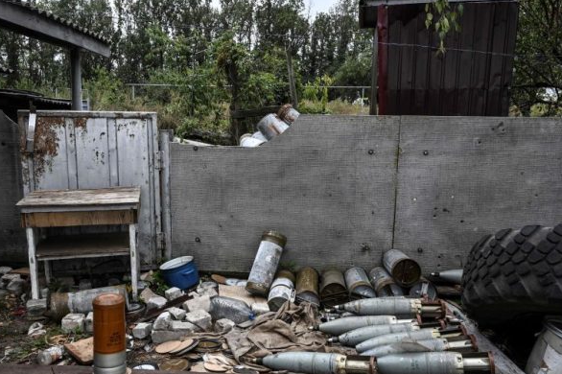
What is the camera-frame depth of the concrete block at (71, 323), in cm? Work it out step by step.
Edges: (60, 323), (85, 323)
True size across the view ≈ 23.9 cm
Size in the image = 85 − 60 = 25 px
Focal length ≈ 440 px
Distance from the camera = focal length × true size / size in the image = 440 × 23.9 / 25 = 420.6 cm
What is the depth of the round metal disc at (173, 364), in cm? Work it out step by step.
Edges: (158, 364), (189, 364)
True size across the view ≈ 26.7 cm
Size in the image = 189 − 158 = 31 px
Distance from the camera = focal length × true size / size in the image = 440 × 26.7 / 31 = 379.0 cm
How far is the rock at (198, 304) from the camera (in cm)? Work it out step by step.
Edges: (183, 303), (210, 303)
True size across the view ≈ 28.6 cm
Size in the image = 210 − 183 = 27 px
Distance from the camera = focal length × true size / size in the image = 440 × 28.6 / 27 = 466.1 cm
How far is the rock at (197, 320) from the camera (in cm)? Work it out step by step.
Edges: (186, 313), (211, 327)
True size across the view ≈ 28.6 cm
Size in the image = √((211 − 186)² + (327 − 313)²) = 29 px
Distance from the camera = focal length × true size / size in the image = 440 × 28.6 / 29 = 433.9 cm
